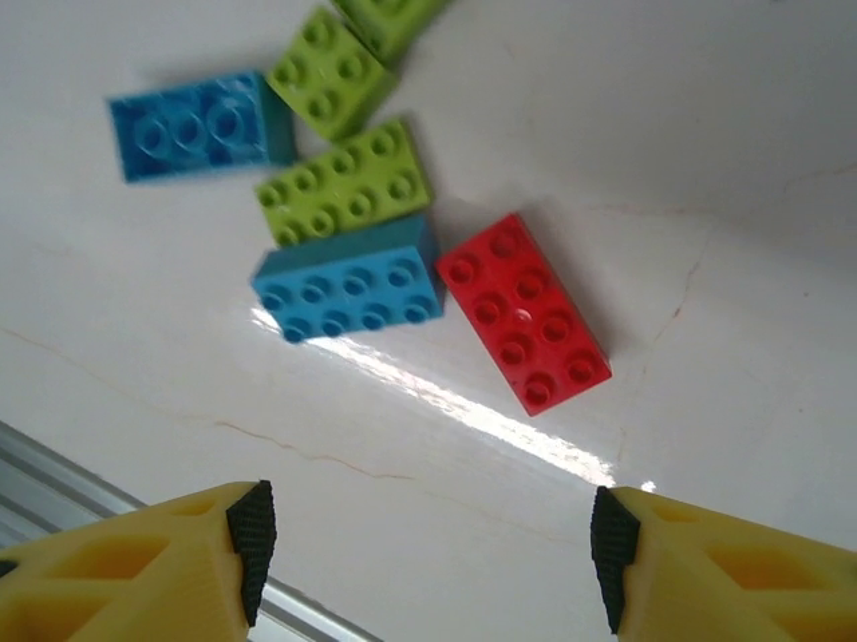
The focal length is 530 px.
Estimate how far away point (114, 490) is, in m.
0.272
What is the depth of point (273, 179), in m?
0.197
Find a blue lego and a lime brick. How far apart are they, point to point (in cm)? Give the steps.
Blue lego: pixel (224, 121), depth: about 18.6 cm
Lime brick: pixel (364, 183), depth: about 18.9 cm
Difference across the image: about 5.4 cm
Depth difference = 18.9 - 18.6 = 0.3 cm
Distance = sqrt(difference across the image^2 + depth difference^2) = sqrt(5.4^2 + 0.3^2) = 5.4 cm
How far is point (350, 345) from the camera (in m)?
0.216
